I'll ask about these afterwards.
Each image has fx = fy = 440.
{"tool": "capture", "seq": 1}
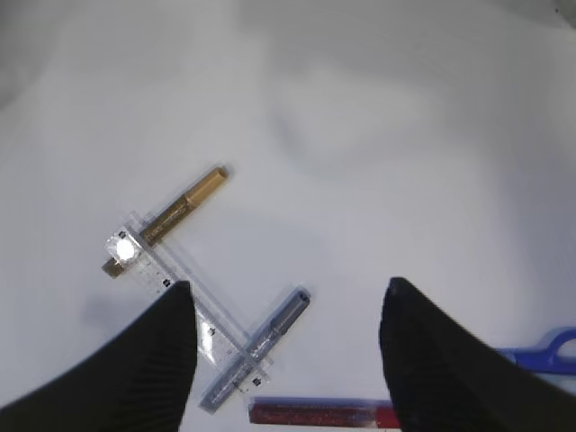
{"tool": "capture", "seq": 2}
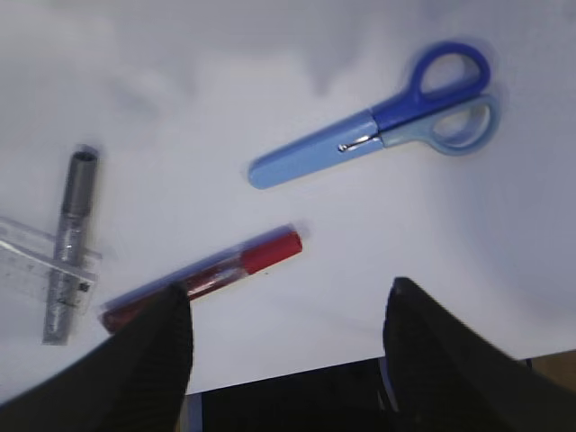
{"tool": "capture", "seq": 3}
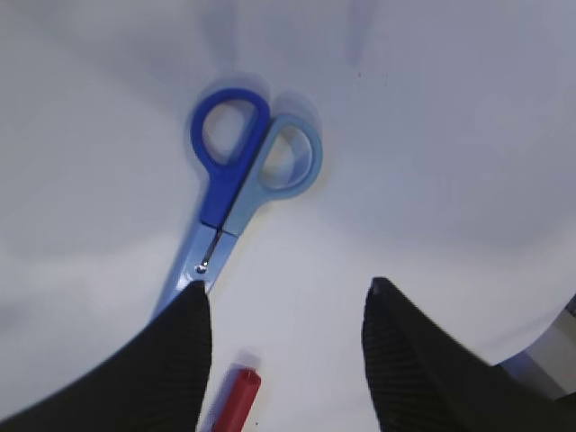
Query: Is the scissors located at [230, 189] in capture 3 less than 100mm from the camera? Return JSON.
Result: {"estimate": false}
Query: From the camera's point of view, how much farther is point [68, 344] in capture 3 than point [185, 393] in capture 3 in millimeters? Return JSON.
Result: {"estimate_mm": 98}
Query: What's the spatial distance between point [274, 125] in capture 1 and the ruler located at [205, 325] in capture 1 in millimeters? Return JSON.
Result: {"estimate_mm": 165}
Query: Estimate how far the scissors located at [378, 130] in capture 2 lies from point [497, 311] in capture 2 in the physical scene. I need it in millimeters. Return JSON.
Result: {"estimate_mm": 140}
